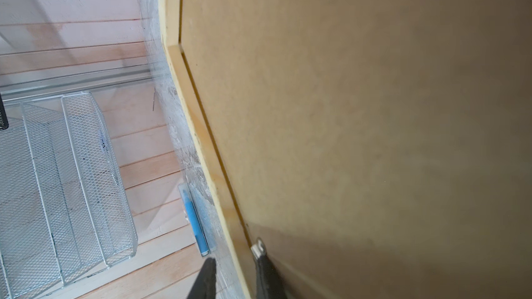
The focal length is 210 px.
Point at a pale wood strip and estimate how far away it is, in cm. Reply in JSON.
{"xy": [147, 196], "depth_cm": 54.0}
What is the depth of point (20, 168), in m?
0.453
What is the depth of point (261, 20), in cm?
5.2
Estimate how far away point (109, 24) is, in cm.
40.9
